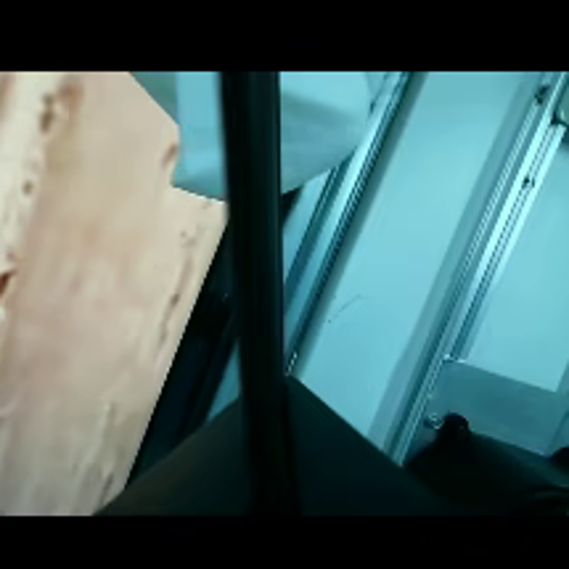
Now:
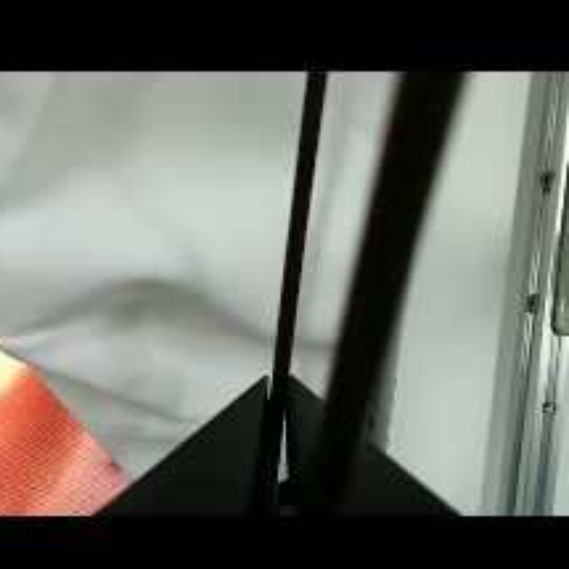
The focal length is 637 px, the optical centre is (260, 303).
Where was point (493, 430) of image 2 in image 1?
[474, 195]
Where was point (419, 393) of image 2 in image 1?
[419, 144]
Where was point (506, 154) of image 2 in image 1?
out of view
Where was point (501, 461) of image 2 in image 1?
[473, 223]
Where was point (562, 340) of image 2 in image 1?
[555, 128]
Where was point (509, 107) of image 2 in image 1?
out of view
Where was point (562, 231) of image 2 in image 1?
out of view
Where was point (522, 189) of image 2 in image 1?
out of view
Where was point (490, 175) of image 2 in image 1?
out of view
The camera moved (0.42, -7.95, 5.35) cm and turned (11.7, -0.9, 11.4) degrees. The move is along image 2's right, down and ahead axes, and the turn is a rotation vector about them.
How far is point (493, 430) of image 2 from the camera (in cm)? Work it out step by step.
Same point in image 1: (474, 195)
Lens distortion: small
Corrected for the turn = (474, 195) rotated by (-11.7, 0.9, -11.4) degrees = (468, 285)
Shift in y = 285 - 430 = -145 px
Pixels from centre = 285 - 303 = -18 px
Depth = (focal length * move down - pixels from centre * move ahead) / shift = (637 * (-7.95) - (-18) * 5.35) / (-145) = (-5064.15 - (-96.3)) / (-145) = -4967.85 / (-145) = 34.3 cm
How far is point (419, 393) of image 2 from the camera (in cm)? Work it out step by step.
Same point in image 1: (419, 144)
Lens distortion: small
Corrected for the turn = (419, 144) rotated by (-11.7, 0.9, -11.4) degrees = (403, 248)
Shift in y = 248 - 393 = -145 px
Pixels from centre = 248 - 303 = -55 px
Depth = (focal length * move down - pixels from centre * move ahead) / shift = (637 * (-7.95) - (-55) * 5.35) / (-145) = (-5064.15 - (-294.25)) / (-145) = -4769.9 / (-145) = 32.9 cm
